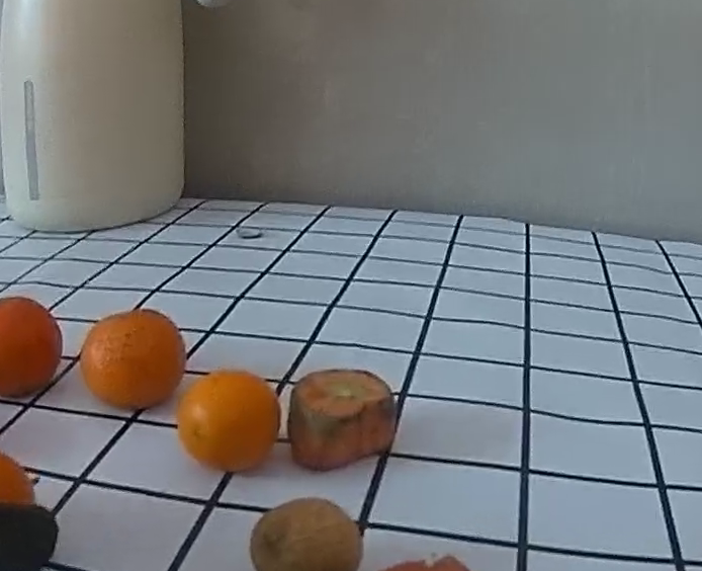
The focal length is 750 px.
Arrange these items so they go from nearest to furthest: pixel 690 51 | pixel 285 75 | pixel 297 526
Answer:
pixel 297 526, pixel 690 51, pixel 285 75

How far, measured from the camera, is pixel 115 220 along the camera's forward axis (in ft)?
1.644

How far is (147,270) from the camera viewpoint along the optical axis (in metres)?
0.424

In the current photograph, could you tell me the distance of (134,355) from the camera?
0.266m

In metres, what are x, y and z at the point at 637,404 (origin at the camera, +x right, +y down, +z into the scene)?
(0.117, 0.046, 0.290)

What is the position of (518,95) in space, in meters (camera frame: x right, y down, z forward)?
(0.117, -0.140, 0.526)

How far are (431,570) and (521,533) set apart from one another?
0.285 feet

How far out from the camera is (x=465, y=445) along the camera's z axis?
0.259 m

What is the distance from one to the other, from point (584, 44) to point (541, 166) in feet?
0.318

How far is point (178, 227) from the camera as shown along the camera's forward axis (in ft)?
1.671

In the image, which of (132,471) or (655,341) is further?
(655,341)

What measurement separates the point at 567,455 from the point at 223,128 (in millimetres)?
412

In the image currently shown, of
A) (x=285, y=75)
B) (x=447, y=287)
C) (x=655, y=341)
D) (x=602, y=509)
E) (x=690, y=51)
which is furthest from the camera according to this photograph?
(x=285, y=75)

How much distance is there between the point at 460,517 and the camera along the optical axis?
219mm

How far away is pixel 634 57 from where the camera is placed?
49.9cm

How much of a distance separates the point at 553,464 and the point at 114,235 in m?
0.345

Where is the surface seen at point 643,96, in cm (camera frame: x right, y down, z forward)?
(20.4, -14.3, 50.5)

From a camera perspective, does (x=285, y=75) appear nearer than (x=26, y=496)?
No

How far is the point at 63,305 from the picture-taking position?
0.378 metres

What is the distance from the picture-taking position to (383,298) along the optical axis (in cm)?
38.9

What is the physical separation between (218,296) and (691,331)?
24.6 cm

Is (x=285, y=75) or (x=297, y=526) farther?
(x=285, y=75)

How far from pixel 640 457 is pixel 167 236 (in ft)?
1.115
